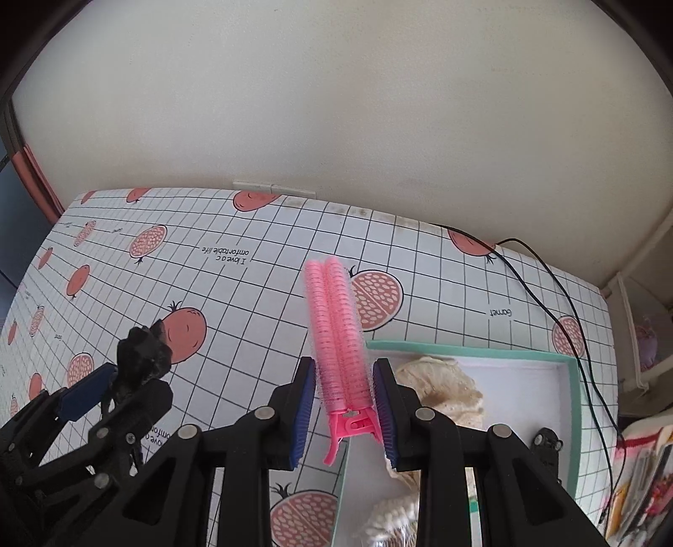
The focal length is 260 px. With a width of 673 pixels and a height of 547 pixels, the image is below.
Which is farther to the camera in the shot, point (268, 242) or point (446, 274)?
point (268, 242)

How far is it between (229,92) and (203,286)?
29.0 centimetres

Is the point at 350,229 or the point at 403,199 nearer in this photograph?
the point at 350,229

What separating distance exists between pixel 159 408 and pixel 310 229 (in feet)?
0.81

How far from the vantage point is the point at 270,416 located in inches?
3.03

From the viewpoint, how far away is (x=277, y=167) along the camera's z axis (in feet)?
1.23

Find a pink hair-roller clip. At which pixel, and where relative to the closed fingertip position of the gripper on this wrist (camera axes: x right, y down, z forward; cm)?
(337,333), offset (-0.3, -1.9, -0.5)

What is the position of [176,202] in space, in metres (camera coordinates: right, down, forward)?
(-0.263, -0.152, 0.335)

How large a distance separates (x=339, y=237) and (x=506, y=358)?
217 millimetres

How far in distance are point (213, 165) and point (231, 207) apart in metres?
0.17

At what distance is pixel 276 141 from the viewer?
33.3 centimetres

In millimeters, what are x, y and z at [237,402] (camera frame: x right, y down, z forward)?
(-89, 92, 199)

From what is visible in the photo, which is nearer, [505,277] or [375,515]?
[375,515]

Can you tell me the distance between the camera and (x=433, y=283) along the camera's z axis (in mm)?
258

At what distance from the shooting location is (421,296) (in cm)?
25.1

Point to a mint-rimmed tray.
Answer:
[574,396]

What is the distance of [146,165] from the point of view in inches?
16.19

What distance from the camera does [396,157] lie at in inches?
12.23

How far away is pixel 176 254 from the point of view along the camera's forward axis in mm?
281
